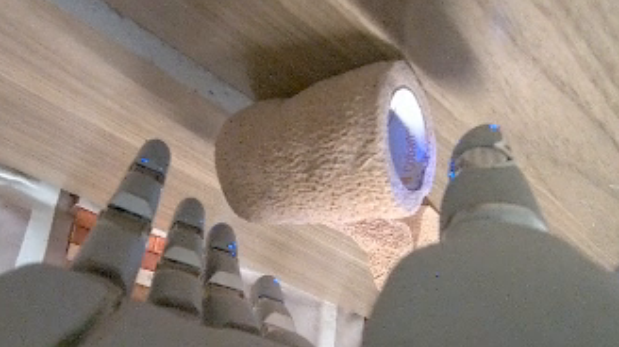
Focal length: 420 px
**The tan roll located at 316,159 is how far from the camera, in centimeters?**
14.3 cm, roughly.

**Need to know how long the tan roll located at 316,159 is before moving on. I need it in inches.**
3.3 in end to end.

